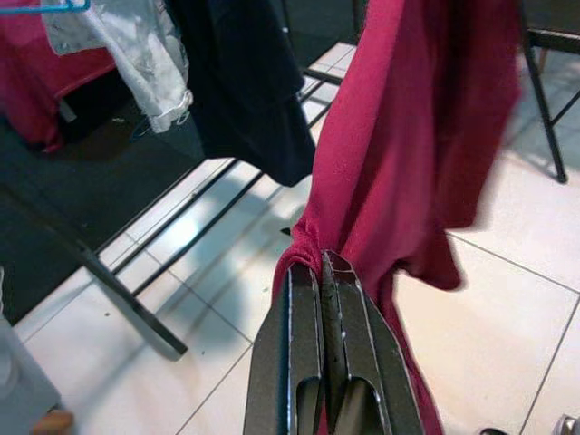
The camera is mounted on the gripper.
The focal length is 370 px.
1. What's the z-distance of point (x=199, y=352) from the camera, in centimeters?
roughly 92.0 centimeters
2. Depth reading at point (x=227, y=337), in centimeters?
roughly 93.1 centimeters
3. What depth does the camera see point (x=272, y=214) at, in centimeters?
roughly 116.3 centimeters
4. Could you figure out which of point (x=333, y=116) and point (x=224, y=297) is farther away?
point (x=224, y=297)
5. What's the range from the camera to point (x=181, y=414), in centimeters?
roughly 83.9 centimeters
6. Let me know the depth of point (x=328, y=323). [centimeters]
roughly 7.8 centimeters
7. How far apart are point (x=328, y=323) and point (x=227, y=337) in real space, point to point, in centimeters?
roughly 91.7 centimeters
